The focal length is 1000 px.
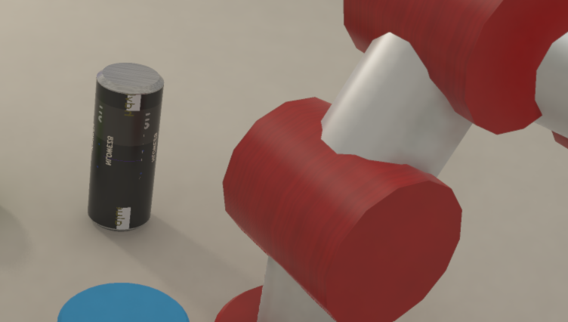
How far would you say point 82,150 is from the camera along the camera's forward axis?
37.26 inches

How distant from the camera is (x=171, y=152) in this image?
97.0cm

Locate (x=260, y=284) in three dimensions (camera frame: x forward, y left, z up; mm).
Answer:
(801, 18, -99)

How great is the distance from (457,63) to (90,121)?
0.525 m

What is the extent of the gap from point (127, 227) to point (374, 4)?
32.5cm

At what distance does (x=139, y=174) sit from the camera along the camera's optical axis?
812 millimetres

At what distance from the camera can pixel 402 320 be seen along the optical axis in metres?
0.787

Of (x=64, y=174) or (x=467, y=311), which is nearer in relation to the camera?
(x=467, y=311)

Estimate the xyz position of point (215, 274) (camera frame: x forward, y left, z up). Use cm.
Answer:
(80.4, 5.5, -9.1)

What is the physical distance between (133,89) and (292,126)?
0.618 feet

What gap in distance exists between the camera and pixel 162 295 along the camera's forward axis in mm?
532

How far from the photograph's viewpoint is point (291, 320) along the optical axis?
0.644 meters

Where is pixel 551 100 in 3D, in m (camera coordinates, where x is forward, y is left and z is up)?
(0.609, -0.163, 0.037)

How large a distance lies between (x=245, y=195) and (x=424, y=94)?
0.131 metres

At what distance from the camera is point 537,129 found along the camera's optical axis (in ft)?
3.761

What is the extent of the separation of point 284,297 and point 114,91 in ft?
0.762

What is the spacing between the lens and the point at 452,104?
594 mm

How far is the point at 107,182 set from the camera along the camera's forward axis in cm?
81.1

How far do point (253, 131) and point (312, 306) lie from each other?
0.387 ft
